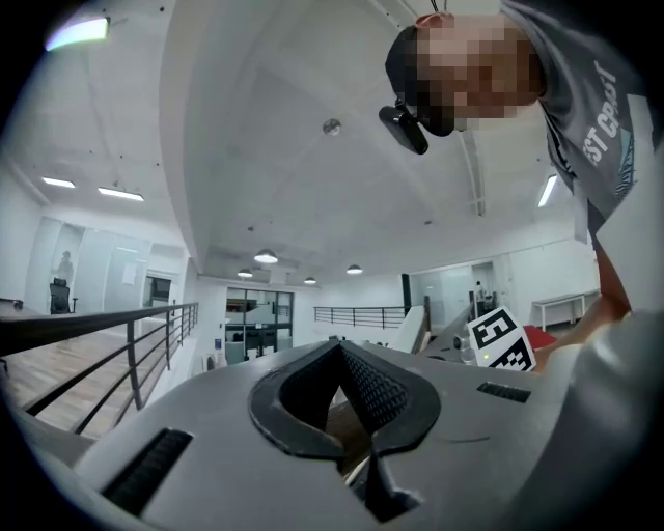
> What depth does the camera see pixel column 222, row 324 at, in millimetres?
5877 millimetres.
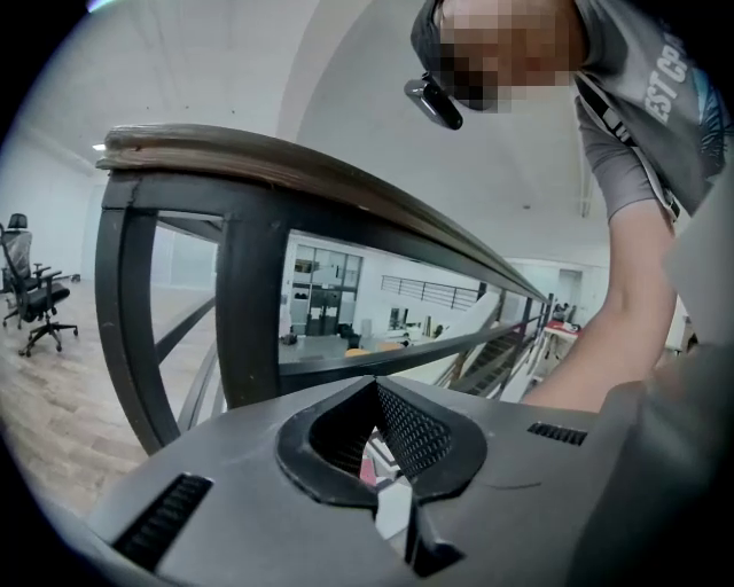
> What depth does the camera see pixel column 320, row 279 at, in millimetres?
8481 millimetres.
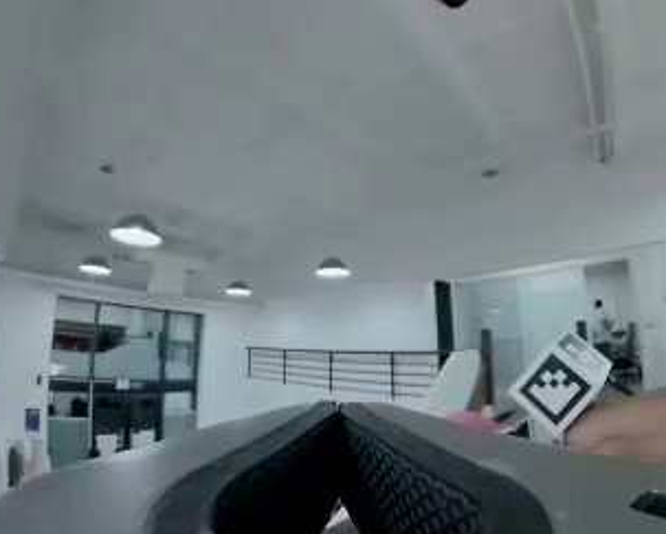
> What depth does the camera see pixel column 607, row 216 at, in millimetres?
4006 millimetres.
